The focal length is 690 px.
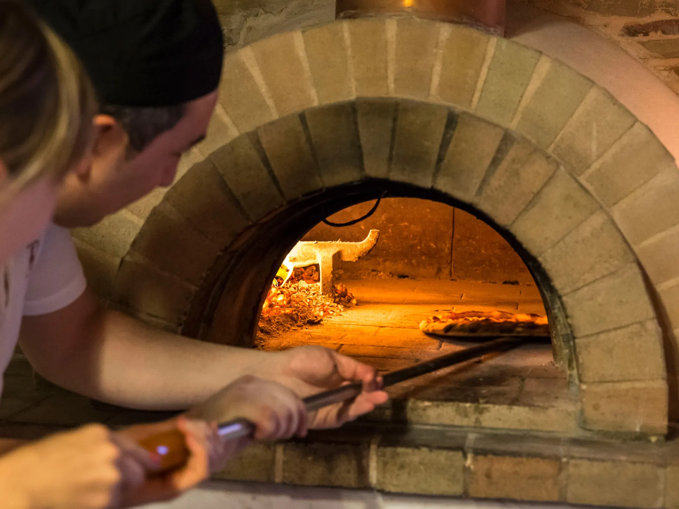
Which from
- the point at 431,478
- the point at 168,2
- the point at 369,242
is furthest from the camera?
the point at 369,242

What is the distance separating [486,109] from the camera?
155cm

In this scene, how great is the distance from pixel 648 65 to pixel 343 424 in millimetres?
1411

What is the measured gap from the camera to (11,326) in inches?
39.1

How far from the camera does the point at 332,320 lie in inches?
102

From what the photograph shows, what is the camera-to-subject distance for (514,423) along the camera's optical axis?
1.58 meters

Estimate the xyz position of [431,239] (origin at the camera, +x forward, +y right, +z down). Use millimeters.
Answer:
(3799, 504, -80)

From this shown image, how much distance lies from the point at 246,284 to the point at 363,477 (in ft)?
2.48

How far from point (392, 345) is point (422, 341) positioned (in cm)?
12

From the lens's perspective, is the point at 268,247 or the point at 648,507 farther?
the point at 268,247

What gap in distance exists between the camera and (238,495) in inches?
60.6

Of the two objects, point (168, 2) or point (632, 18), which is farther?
point (632, 18)

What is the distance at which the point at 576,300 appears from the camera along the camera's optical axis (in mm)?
1519

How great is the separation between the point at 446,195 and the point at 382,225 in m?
2.16

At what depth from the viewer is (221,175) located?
1.64 m

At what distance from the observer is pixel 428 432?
1.58m

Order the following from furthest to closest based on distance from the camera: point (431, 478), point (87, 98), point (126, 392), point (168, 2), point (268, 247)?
point (268, 247) > point (431, 478) > point (126, 392) > point (168, 2) > point (87, 98)

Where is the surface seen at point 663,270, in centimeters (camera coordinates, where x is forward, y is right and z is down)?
(154, 73, 4)

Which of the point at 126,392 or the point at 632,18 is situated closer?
the point at 126,392

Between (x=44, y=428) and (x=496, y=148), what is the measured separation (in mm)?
1201

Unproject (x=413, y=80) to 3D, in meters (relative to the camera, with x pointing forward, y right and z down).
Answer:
(1.56, 0.17, -0.39)

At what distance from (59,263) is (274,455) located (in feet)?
2.14

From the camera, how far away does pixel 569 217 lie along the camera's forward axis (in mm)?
1512
